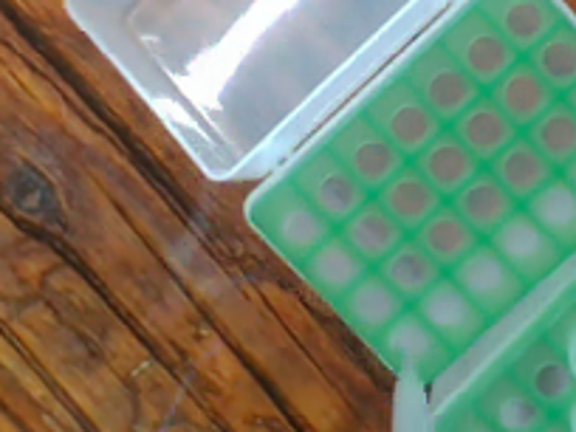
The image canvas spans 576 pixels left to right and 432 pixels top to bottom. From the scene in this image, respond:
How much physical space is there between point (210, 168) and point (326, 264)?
0.165 ft

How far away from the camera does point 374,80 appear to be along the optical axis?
0.401 meters

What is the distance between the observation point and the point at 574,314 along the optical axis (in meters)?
0.410

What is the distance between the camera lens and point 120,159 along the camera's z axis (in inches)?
22.00

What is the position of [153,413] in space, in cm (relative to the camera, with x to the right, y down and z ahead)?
(-5.8, 8.7, 57.9)

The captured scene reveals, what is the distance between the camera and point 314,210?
415 mm

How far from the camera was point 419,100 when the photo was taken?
0.404 metres

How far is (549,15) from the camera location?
15.53 inches

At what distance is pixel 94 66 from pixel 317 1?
3.93 inches

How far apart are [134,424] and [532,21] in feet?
0.920

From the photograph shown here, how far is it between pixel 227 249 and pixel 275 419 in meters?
0.079

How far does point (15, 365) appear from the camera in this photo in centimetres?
58.2

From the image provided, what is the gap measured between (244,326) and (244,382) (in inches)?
1.00

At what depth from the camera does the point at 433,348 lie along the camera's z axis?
1.371ft

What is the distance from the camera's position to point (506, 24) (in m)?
0.396

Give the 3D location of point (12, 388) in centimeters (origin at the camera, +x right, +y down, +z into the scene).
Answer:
(-11.9, 7.5, 58.4)

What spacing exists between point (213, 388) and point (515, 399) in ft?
0.623

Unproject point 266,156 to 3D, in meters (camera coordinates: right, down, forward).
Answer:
(-0.007, -0.020, 0.430)
